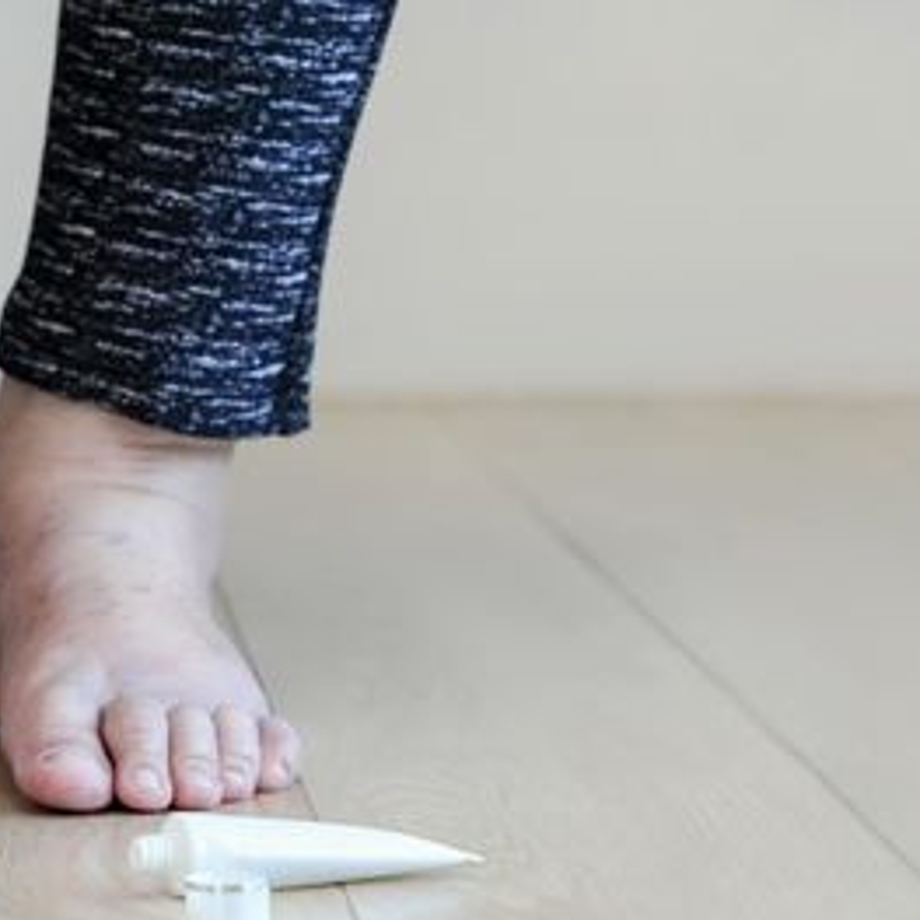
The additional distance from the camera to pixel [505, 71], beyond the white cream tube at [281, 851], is 1.23 meters.
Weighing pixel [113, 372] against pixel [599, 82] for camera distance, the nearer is pixel [113, 372].
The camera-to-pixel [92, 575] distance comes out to 1.53 meters.
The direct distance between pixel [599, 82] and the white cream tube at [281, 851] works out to 1.30 meters.
